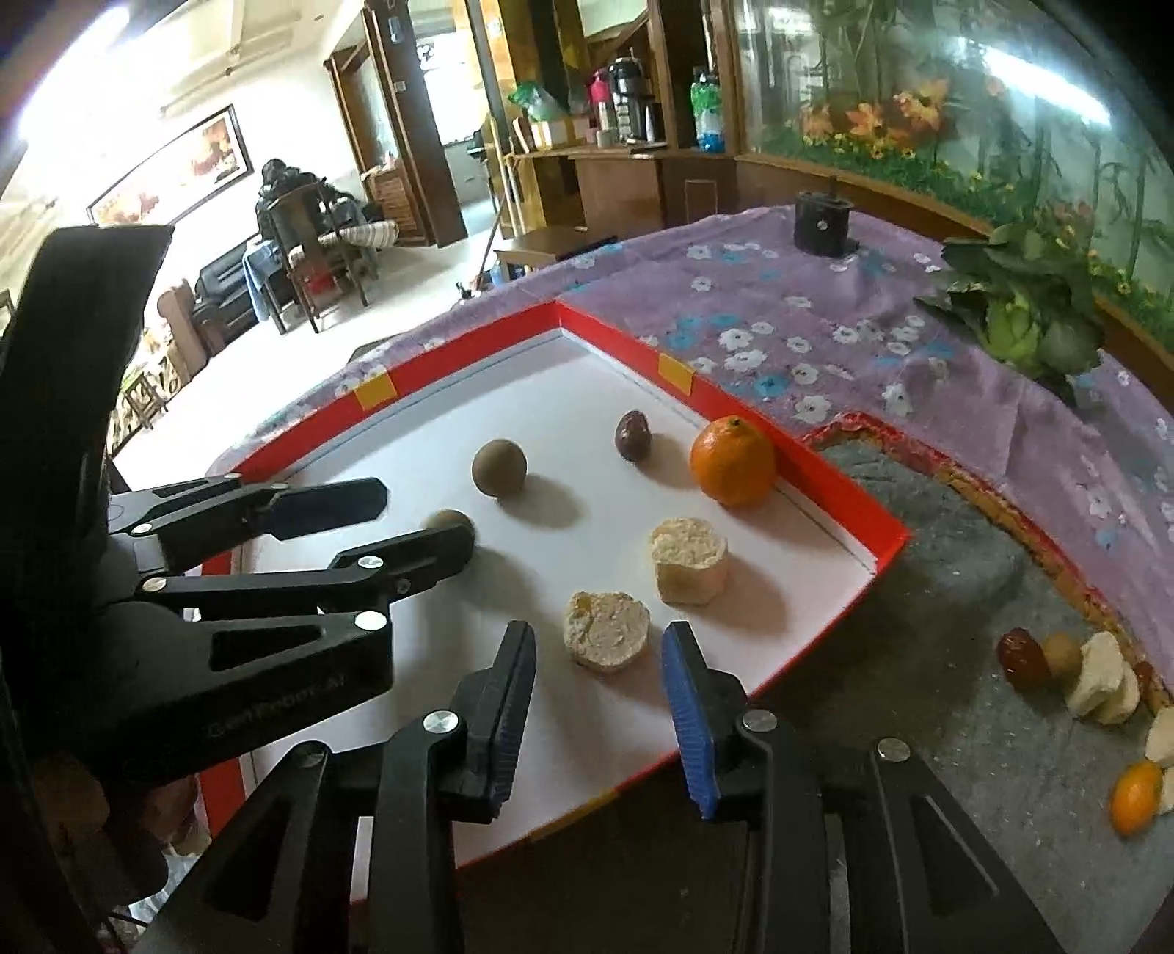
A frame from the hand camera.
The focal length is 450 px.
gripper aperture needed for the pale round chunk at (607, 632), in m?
0.027 m
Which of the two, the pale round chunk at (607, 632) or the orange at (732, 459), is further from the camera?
The orange
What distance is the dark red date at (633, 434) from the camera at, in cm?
19.3 cm
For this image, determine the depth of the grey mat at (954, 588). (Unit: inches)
5.4 in
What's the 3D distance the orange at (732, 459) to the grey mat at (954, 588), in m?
0.108 m
